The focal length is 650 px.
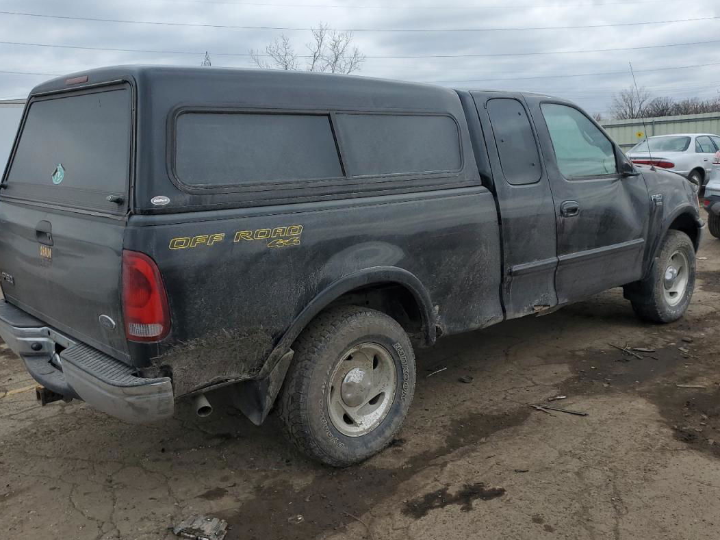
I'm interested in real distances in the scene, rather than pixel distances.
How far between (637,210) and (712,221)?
598cm

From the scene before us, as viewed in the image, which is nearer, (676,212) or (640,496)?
(640,496)

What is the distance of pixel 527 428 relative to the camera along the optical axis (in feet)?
13.2

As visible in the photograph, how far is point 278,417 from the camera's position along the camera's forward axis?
3438 millimetres

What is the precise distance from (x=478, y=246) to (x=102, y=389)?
2.35m

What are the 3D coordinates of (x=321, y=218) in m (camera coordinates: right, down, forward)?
(-0.20, -0.26, 3.32)

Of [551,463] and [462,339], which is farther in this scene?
[462,339]

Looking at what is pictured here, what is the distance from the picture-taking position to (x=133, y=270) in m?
2.79

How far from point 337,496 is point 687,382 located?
2797 millimetres

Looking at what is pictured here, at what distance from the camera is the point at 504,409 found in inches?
169

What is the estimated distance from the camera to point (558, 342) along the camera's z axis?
562cm

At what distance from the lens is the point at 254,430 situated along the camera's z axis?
13.4 feet

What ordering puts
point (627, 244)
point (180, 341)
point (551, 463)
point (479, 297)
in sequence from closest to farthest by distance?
point (180, 341) < point (551, 463) < point (479, 297) < point (627, 244)

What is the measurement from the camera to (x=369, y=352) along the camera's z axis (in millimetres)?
3694

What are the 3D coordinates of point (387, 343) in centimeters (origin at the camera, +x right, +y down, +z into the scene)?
(15, 41, 367)

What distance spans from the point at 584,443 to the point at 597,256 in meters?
1.68

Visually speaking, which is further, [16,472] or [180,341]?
[16,472]

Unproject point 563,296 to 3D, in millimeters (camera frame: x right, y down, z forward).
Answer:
(1496, 190, 4797)

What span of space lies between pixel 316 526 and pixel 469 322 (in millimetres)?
1684

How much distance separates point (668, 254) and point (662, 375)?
4.36 ft

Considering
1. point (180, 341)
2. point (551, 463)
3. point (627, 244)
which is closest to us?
point (180, 341)

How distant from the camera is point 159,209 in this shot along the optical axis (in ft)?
9.36

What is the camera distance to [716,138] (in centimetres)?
1700
